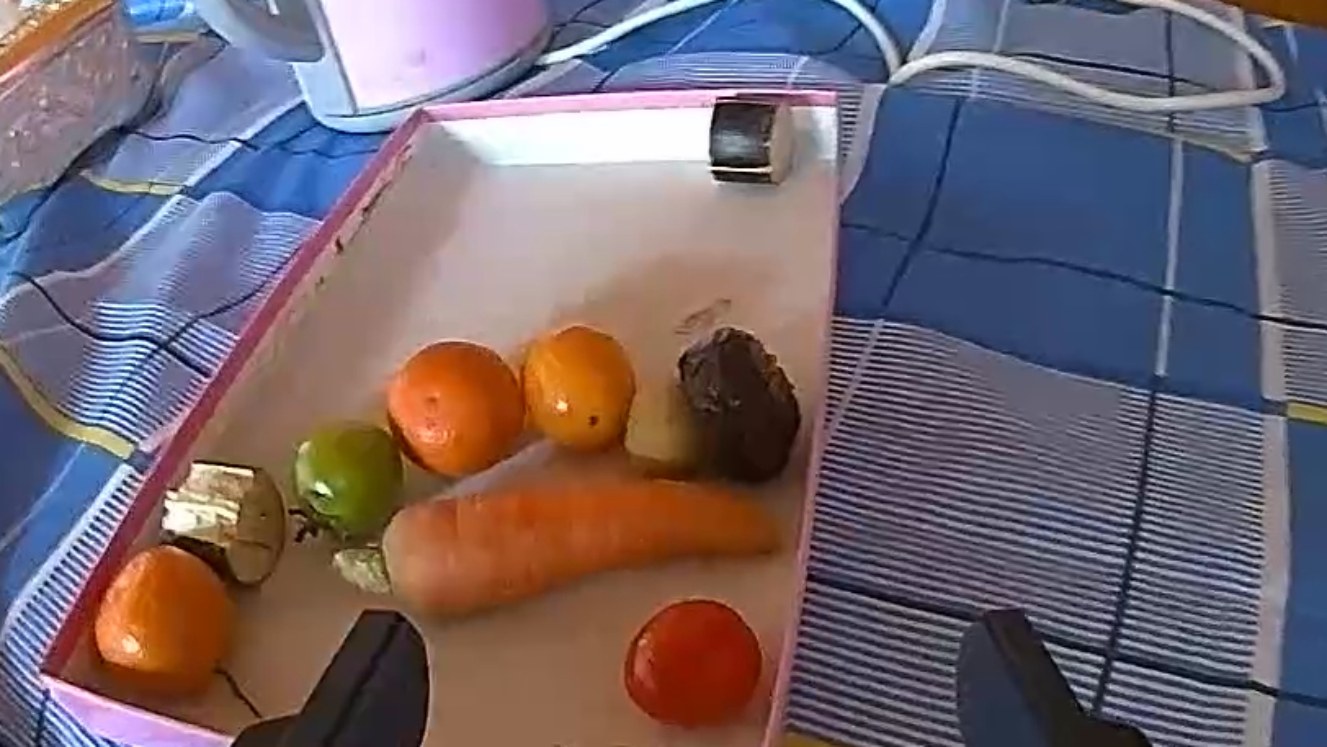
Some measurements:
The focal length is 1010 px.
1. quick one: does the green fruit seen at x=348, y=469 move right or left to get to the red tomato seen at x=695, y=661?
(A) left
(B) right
B
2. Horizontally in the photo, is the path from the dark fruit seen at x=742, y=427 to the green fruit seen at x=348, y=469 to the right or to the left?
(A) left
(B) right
A
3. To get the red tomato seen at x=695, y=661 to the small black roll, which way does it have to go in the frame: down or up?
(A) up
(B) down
A
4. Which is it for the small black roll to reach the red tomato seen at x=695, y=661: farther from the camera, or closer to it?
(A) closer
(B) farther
A
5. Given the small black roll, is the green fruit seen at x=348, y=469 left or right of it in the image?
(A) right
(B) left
B
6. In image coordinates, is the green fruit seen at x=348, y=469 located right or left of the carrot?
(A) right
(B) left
B
